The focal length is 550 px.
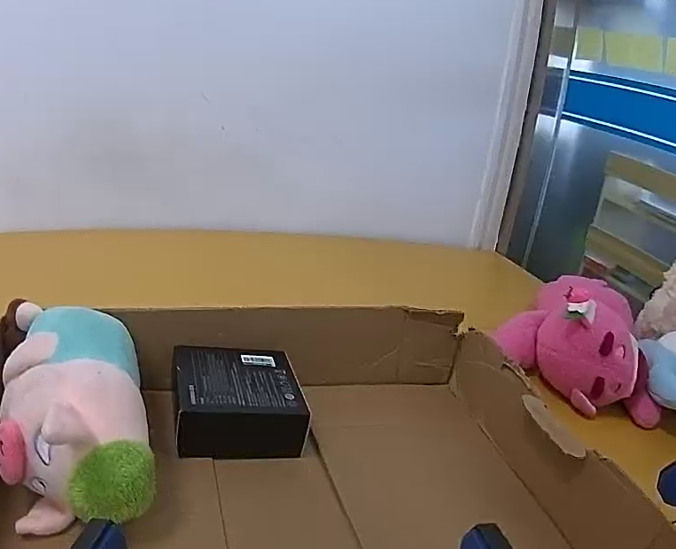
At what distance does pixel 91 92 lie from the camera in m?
0.815

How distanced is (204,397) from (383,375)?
0.679 ft

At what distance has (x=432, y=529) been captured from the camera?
354mm

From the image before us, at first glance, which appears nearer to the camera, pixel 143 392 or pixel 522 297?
pixel 143 392

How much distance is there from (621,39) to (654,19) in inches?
3.61

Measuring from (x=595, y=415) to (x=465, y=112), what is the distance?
2.289 feet

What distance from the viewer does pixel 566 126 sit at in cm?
107.3

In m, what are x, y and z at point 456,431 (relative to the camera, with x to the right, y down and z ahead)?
(0.110, 0.140, 0.477)

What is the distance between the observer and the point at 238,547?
30.9cm

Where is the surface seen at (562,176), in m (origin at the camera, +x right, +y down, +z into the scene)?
(0.479, -0.225, 1.101)

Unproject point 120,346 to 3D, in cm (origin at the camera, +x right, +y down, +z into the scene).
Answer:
(-15.4, 4.8, 36.5)

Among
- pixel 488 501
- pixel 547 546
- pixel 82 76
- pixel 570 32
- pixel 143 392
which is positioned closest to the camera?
pixel 547 546

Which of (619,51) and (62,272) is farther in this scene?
(619,51)

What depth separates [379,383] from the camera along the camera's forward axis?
0.535 m

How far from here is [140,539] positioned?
296 mm

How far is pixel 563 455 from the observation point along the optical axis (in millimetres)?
387

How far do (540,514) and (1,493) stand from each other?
1.336 feet

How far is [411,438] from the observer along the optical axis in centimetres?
45.7

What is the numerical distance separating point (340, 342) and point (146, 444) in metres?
0.241

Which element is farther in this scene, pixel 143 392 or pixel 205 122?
pixel 205 122

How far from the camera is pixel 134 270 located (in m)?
0.731

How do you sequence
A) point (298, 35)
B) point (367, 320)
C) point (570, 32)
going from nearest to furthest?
point (367, 320), point (298, 35), point (570, 32)

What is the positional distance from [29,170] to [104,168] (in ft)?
0.438
